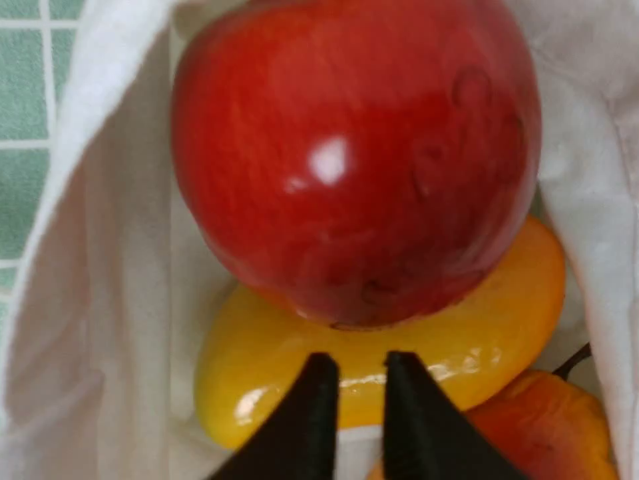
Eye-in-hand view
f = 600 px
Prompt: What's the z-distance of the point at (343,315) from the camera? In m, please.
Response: 0.123

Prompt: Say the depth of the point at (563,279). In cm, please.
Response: 17.4

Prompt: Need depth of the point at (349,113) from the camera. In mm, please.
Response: 104

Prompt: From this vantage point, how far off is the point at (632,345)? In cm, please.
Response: 16.0

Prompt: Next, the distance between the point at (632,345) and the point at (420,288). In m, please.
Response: 0.079

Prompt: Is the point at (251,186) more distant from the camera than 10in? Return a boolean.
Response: false

